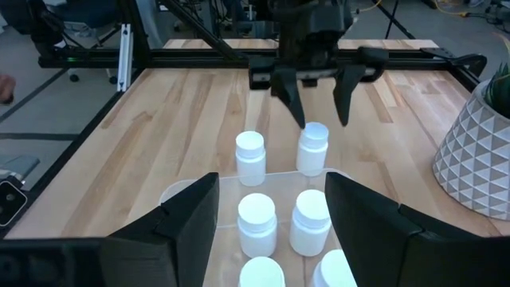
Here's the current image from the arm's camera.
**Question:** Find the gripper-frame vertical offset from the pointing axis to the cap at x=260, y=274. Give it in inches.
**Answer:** Down by 5 in.

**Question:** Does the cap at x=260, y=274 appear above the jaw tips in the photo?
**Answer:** No.

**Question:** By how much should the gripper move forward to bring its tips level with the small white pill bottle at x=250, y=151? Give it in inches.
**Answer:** 8 in.

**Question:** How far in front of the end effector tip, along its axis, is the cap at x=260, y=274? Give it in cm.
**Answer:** 6 cm.

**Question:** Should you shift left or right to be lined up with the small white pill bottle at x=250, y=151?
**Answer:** Left.

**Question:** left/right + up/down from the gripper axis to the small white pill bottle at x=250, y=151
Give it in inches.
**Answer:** Left by 1 in; down by 3 in.

